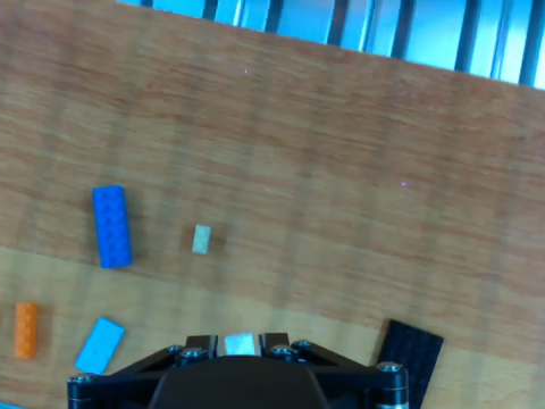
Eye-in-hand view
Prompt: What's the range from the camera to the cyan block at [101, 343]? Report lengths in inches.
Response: The depth is 11.7 in.

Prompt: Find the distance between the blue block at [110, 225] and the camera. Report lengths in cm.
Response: It's about 29.9 cm away.

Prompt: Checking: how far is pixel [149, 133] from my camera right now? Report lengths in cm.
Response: 31.4 cm from the camera.

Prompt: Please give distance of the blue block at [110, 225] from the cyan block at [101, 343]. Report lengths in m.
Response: About 0.070 m, straight-line.

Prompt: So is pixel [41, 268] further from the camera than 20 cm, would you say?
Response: yes

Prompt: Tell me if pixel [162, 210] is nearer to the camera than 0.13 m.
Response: no

